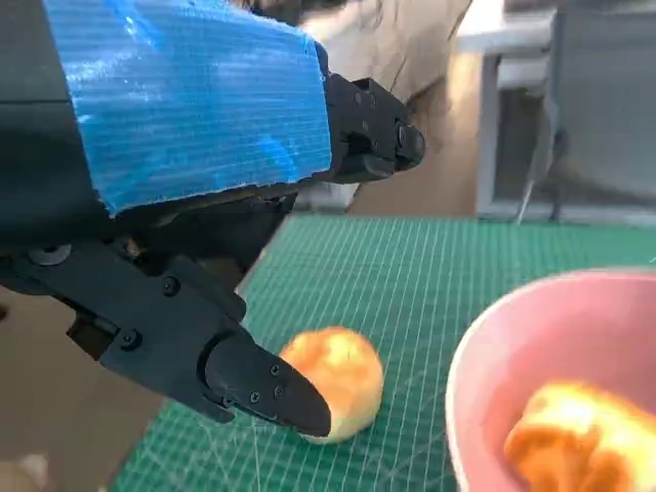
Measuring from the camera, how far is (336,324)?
0.352 meters

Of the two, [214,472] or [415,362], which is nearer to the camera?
[214,472]

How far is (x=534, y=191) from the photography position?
108.0 centimetres

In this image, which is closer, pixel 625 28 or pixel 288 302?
pixel 288 302

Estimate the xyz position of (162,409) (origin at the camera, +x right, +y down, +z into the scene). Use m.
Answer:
(-0.127, 0.124, 0.308)

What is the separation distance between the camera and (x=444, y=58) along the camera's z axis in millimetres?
3051

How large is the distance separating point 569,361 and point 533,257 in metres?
0.163

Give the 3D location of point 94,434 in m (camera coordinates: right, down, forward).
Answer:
(-0.668, 0.535, 1.147)

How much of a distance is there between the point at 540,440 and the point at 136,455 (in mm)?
259

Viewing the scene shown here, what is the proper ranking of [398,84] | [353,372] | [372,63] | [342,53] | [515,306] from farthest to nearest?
[398,84]
[372,63]
[342,53]
[353,372]
[515,306]

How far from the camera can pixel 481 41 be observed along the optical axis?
3.137 feet

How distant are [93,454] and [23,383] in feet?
1.506

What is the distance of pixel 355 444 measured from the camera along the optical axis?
0.867 feet

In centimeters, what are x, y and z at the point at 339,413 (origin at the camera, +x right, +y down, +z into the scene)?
(0.8, 10.2, 24.8)

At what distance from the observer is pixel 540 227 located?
41.1cm

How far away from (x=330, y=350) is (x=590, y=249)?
10.86 inches

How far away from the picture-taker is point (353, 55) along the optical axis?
1.726 metres

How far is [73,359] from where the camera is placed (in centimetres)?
138.5

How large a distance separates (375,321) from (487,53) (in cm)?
94.0

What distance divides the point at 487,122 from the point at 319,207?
0.719 metres

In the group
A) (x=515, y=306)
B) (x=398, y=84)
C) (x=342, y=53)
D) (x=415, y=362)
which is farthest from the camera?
(x=398, y=84)

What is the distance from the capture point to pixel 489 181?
4.839ft

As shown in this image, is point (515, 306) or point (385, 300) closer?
point (515, 306)
